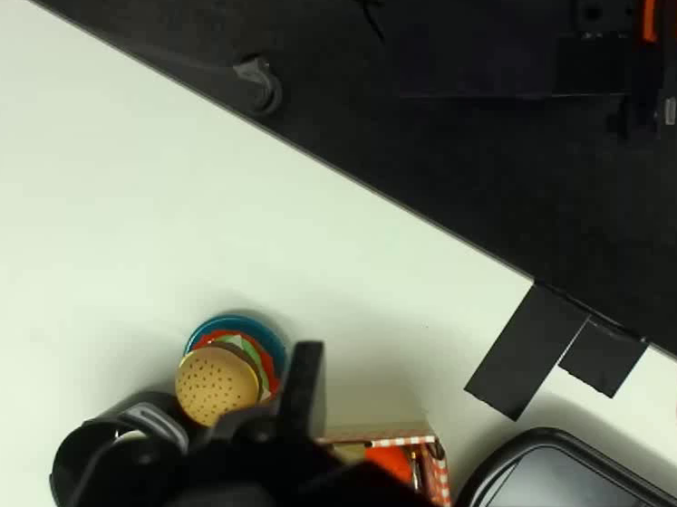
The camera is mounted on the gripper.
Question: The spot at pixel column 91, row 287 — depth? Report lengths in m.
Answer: 0.619 m

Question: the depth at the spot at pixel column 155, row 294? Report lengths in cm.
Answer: 60.4 cm

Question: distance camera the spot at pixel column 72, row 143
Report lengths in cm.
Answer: 60.1 cm

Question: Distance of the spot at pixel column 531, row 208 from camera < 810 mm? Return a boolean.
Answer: false

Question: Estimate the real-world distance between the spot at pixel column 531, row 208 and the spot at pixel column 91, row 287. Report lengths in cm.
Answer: 92.7 cm

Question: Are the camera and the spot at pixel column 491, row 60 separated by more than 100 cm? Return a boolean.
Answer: false

